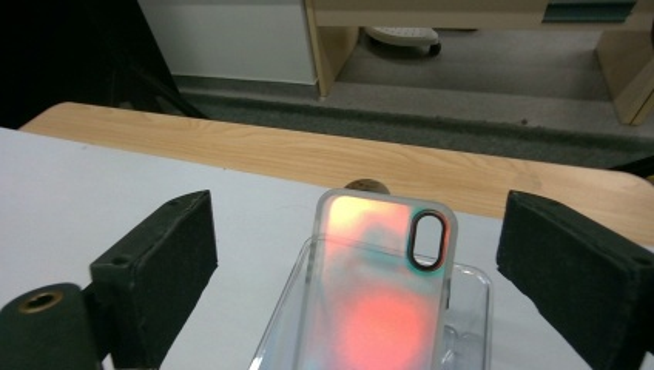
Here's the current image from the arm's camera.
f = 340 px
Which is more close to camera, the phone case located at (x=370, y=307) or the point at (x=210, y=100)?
The phone case located at (x=370, y=307) is nearer.

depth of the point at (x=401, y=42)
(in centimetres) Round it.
It's about 161 cm away.

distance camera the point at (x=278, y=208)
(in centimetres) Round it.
Looks like 31 cm.

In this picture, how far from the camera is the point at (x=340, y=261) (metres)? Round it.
It's 0.18 m away.

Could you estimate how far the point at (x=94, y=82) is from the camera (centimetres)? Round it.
Depth: 130 cm.

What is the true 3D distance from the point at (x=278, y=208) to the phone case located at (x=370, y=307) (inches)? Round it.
~6 in

